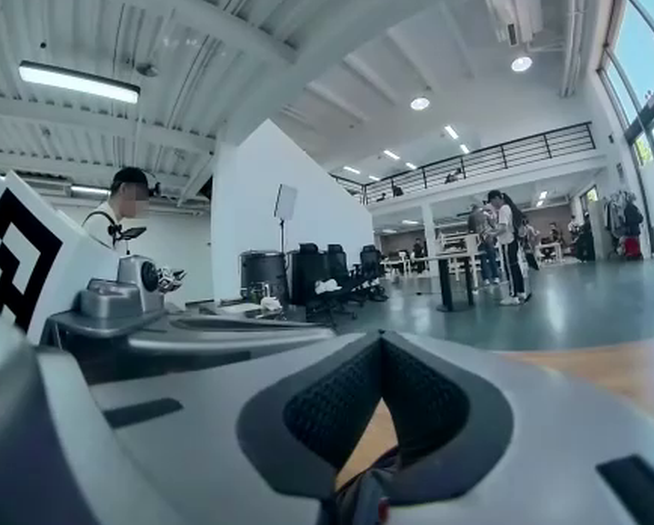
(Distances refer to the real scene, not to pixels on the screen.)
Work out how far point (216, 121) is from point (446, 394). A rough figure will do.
3.2 metres

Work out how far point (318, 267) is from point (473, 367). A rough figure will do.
3.5 metres

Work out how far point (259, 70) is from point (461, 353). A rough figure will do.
2.4 metres

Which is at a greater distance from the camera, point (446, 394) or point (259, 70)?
point (259, 70)

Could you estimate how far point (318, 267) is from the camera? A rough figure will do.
3.5 metres

